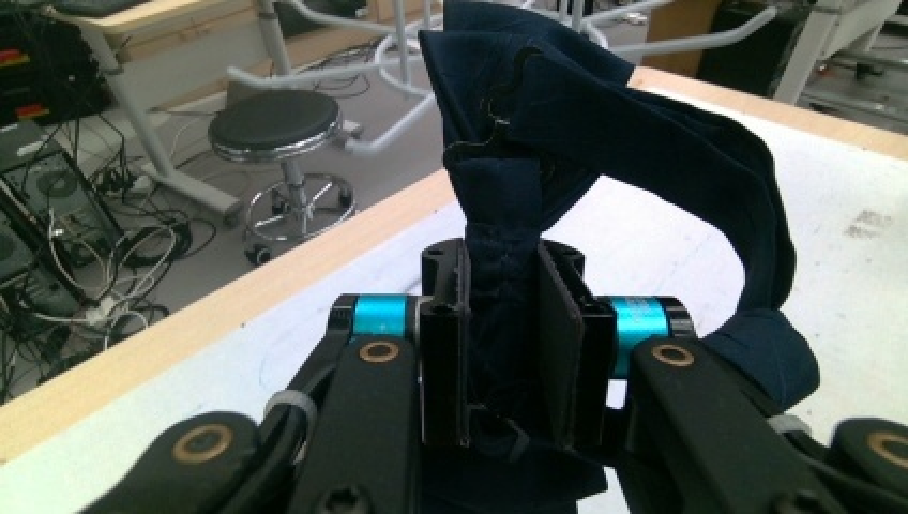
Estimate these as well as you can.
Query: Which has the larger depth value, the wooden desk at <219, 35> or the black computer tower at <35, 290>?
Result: I think the wooden desk.
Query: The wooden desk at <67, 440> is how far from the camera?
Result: It's roughly 29.4 centimetres from the lens.
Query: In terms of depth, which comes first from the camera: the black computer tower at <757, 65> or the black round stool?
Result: The closer one is the black round stool.
